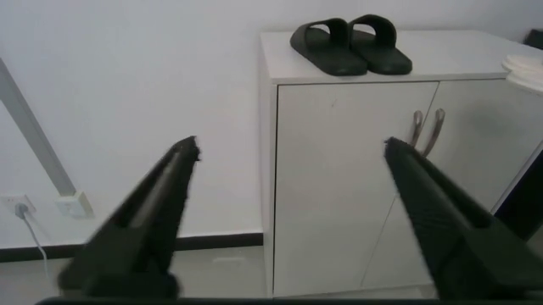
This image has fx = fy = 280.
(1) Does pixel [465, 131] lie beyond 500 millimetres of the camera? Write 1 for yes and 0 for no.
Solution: 0
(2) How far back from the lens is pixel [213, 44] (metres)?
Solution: It's about 0.467 metres away.
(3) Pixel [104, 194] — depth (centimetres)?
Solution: 61.9 centimetres.
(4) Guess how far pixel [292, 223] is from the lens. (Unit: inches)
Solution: Looks like 16.7 inches.
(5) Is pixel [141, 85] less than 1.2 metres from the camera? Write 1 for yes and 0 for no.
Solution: 1
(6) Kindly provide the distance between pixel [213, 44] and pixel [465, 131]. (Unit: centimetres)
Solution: Looks like 40.1 centimetres.
